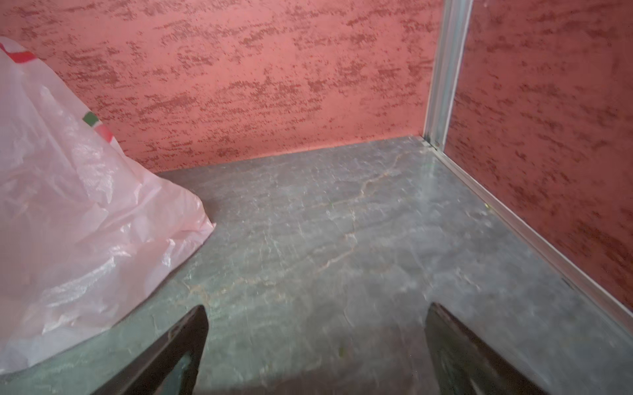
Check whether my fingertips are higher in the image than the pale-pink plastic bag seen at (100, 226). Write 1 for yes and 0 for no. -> 0.
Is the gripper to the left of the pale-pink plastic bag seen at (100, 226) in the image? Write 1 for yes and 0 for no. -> 0
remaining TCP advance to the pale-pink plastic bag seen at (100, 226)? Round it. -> 0.11 meters forward.
